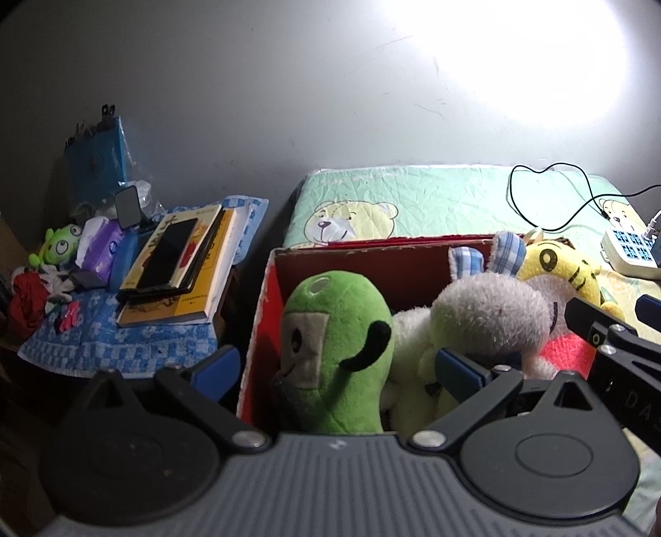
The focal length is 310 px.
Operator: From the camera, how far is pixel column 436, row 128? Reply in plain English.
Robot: Somewhere near 54.5 centimeters.
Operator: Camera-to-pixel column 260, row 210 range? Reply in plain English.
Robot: Estimated at 58.9 centimeters.
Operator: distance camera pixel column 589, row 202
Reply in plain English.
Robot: Pixel column 589, row 202 sits about 47.9 centimeters away.
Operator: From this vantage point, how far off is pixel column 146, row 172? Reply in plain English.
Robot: The depth is 62.1 centimeters.
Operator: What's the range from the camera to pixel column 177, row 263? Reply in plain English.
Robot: Close to 42.8 centimeters.
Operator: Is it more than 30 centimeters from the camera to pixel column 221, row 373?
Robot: No.
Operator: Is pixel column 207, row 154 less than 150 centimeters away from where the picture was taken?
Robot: Yes.
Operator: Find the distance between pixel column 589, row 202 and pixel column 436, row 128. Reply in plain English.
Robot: About 36.6 centimeters, straight-line.
